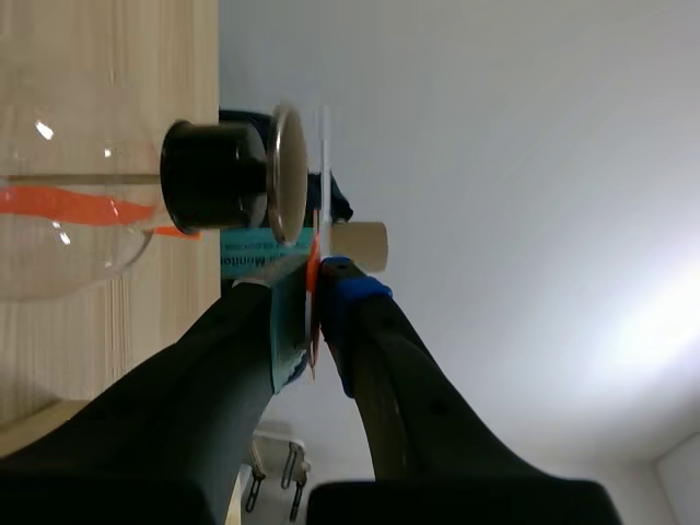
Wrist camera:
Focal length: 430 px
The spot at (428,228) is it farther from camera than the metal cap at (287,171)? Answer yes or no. Yes
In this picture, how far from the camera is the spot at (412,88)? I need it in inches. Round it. 35 in
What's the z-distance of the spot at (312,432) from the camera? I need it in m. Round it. 2.12 m
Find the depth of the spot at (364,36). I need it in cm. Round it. 82 cm
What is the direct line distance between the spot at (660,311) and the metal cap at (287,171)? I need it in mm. 1575 mm
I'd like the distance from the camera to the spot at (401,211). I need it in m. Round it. 1.12 m
